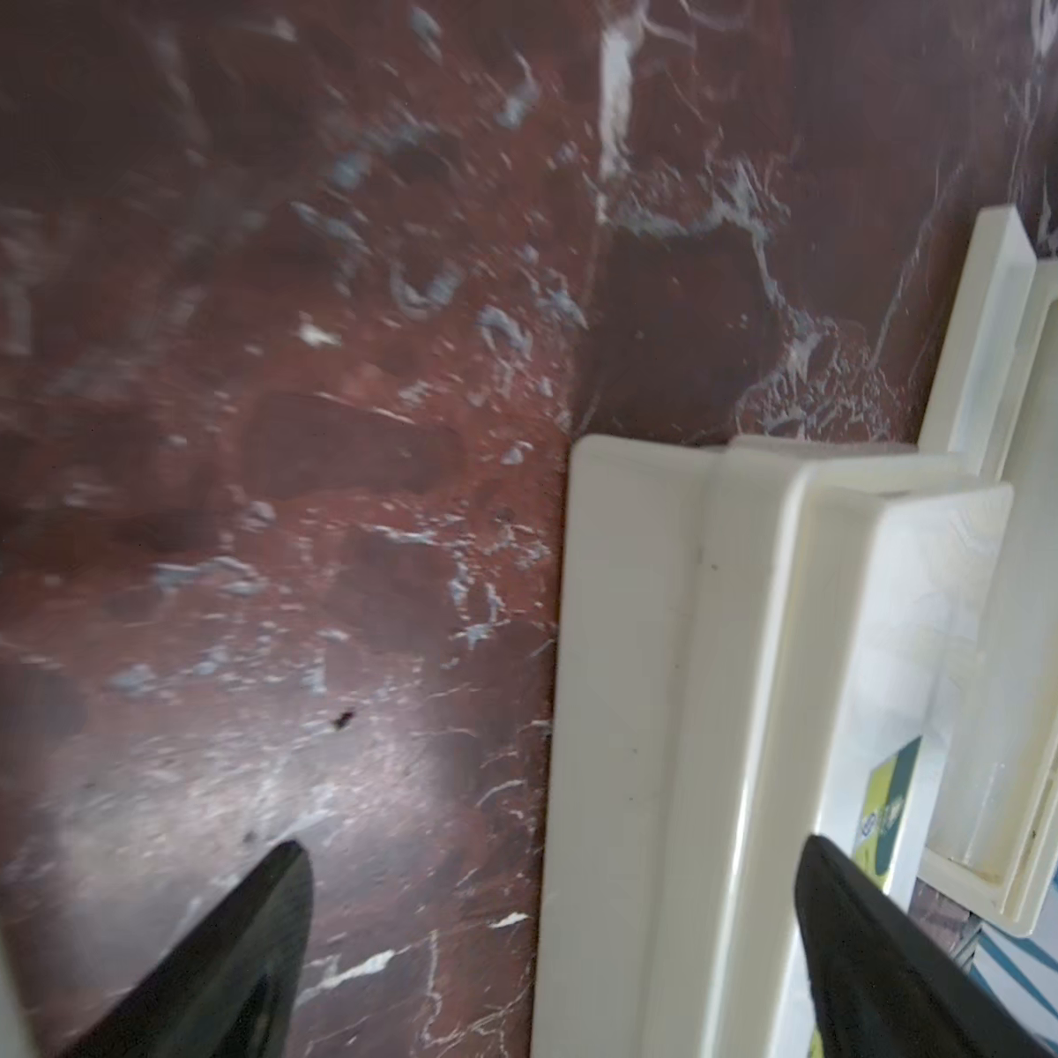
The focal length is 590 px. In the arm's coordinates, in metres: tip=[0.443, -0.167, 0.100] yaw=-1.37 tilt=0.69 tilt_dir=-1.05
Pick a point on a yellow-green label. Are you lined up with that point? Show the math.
Yellow-green label: pixel (890, 780)
Where the gripper would land if lowered vertically: (366, 670)
Gap right in the image ~ 0.097 m
Gap up in the image ~ -0.024 m
Image right, in the arm's axes = (cos(yaw), sin(yaw)) = (cos(-1.37), sin(-1.37)) = (0.199, -0.980)
Image up, in the arm's axes = (-sin(yaw), cos(yaw)) = (0.980, 0.199)
Move = gap right * image right + gap up * image up = 0.097 * (0.199, -0.980) + (-0.024) * (0.980, 0.199) = (-0.004, -0.100) m
New position = tip + move = (0.443, -0.167) + (-0.004, -0.100) = (0.439, -0.267) m
Distance to move = sqrt((-0.004)**2 + (-0.100)**2) = 0.100 m
Lined up (within 0.02 m)? 0.100 >= 0.02, so no
